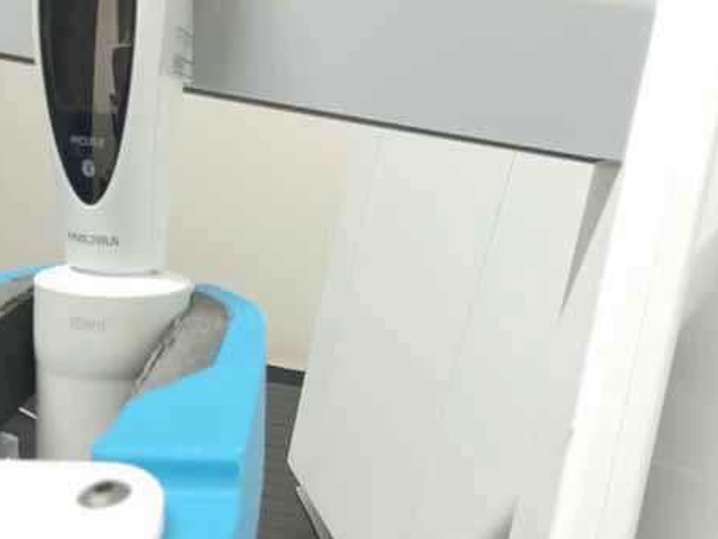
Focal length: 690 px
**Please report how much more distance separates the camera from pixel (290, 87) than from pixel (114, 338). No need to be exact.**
about 0.07 meters

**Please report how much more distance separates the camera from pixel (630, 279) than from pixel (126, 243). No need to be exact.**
about 0.06 meters

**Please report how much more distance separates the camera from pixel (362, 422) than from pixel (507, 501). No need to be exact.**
about 0.13 meters

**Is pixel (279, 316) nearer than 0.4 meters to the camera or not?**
no

